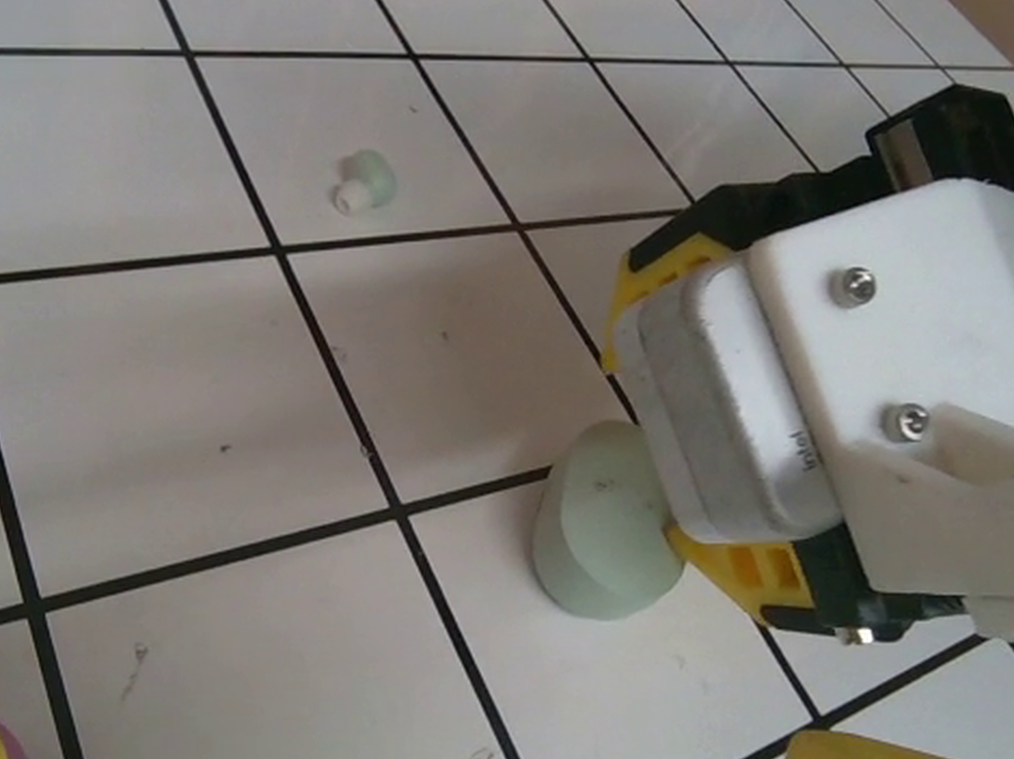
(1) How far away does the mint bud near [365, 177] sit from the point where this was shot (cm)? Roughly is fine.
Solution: 30 cm
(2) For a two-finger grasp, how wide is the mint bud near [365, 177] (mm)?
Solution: 24 mm
